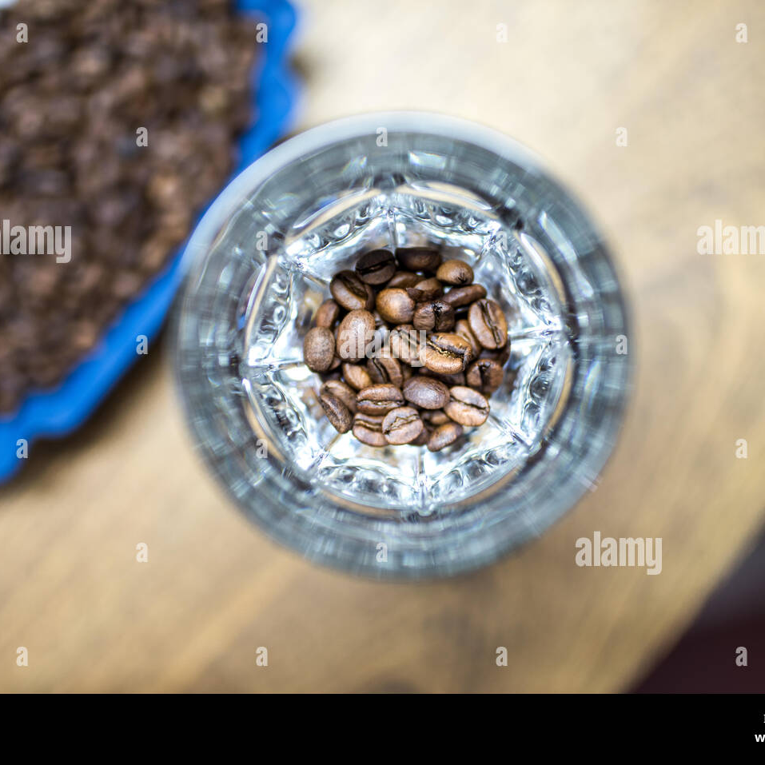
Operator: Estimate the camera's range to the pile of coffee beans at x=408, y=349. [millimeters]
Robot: 175
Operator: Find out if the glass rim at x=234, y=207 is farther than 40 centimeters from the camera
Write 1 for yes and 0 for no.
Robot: 0
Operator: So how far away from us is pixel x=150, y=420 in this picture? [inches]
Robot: 8.4
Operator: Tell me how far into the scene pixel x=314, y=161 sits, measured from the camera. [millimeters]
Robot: 160
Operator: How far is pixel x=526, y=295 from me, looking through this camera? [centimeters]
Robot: 18.6
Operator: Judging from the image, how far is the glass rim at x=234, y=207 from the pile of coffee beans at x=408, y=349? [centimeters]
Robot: 4.3
